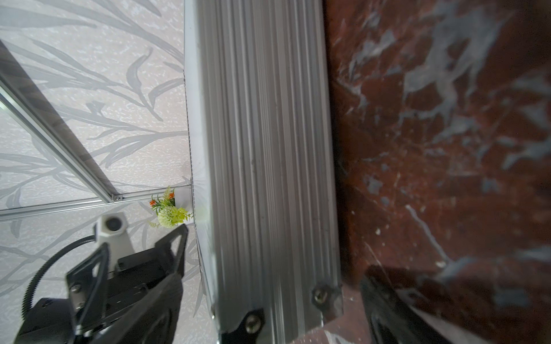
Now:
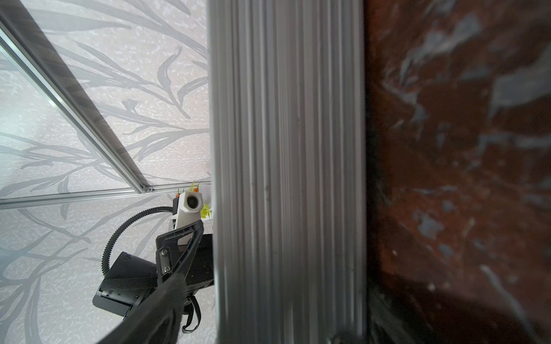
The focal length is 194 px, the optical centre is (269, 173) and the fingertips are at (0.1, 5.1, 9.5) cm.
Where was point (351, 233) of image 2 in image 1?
[324, 199]
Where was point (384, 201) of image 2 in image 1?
[343, 173]
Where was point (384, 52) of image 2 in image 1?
[337, 56]
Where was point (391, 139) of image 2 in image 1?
[345, 123]
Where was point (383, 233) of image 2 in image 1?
[344, 199]
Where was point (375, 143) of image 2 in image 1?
[334, 128]
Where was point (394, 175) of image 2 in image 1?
[349, 151]
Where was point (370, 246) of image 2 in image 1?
[338, 210]
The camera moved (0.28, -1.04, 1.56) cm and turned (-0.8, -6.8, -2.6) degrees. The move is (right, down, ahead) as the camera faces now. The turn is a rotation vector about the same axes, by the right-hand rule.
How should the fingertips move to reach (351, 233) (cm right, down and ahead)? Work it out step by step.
Match in image 1: (324, 199)
Lens distortion: small
Without the rotation = (324, 199) rotated by (0.8, 6.8, 2.6) degrees = (348, 200)
Shift in y = 200 - 233 = -33 px
Pixels from centre = 200 - 173 = 27 px
Depth = (focal length * move down - pixels from centre * move ahead) / shift = (194 * (-1.04) - 27 * 1.56) / (-33) = (-201.76 - 42.12) / (-33) = -243.88 / (-33) = 7.4 cm
Right of the camera ~ 3.1 cm
Down from the camera ~ 2.1 cm
From the fingertips = (right, down, depth) - fingertips = (3.1, 2.1, 7.4) - (0.1, 5.1, 9.5) = (3.0, -3.0, -2.1) cm
Would the fingertips close on that exact spot? no
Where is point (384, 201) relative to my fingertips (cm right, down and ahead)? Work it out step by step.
Match in image 1: (343, 173)
Lens distortion: small
Without the rotation = (343, 173) rotated by (0.8, 6.8, 2.6) degrees = (371, 174)
Shift in y = 174 - 201 = -27 px
Pixels from centre = 174 - 173 = 1 px
Depth = (focal length * move down - pixels from centre * move ahead) / shift = (194 * (-1.04) - 1 * 1.56) / (-27) = (-201.76 - 1.56) / (-27) = -203.32 / (-27) = 7.5 cm
Right of the camera = (x - centre x) * depth / focal length = (384 - 269) * 7.5 / 194 = 4.4 cm
Down from the camera = (y - centre y) * depth / focal length = (201 - 173) * 7.5 / 194 = 1.1 cm
From the fingertips = (right, down, depth) - fingertips = (4.4, 1.1, 7.5) - (0.1, 5.1, 9.5) = (4.3, -4.0, -2.0) cm
Would the fingertips close on that exact spot? no
